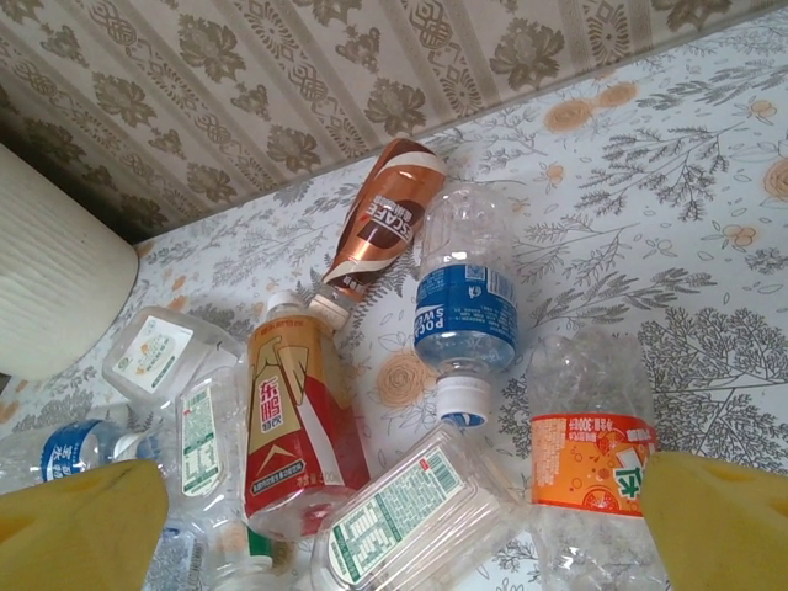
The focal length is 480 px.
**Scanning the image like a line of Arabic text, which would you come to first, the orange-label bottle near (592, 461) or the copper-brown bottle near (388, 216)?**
the orange-label bottle

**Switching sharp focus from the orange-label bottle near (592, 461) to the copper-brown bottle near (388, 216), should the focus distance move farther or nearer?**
farther

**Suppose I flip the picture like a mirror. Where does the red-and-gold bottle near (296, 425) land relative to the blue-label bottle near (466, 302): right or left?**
right

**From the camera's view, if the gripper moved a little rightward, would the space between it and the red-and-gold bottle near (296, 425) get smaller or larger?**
larger

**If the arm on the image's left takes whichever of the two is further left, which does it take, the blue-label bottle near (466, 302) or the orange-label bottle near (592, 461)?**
the blue-label bottle

